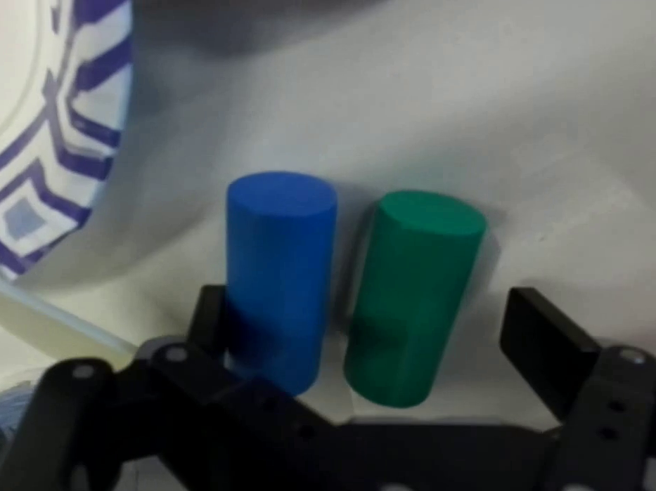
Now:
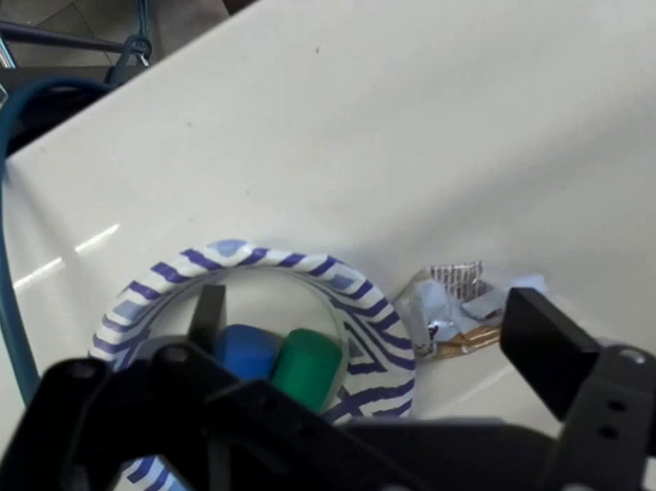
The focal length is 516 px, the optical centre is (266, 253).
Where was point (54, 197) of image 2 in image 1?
out of view
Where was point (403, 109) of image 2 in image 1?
out of view
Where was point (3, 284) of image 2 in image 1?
out of view
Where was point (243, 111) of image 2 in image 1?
out of view
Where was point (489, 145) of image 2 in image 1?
out of view
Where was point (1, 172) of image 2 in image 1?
out of view
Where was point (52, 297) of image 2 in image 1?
out of view
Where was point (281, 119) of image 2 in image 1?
out of view
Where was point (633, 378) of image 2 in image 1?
on the gripper
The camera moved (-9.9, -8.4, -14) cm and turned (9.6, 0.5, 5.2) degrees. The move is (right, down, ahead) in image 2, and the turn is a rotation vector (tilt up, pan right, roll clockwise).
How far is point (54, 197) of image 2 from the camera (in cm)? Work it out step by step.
In image 1: out of view, so can't triangulate
Depth by eye ≈ 23.4 cm
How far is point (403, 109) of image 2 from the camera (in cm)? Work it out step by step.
In image 1: out of view, so can't triangulate
Depth by eye ≈ 22.9 cm
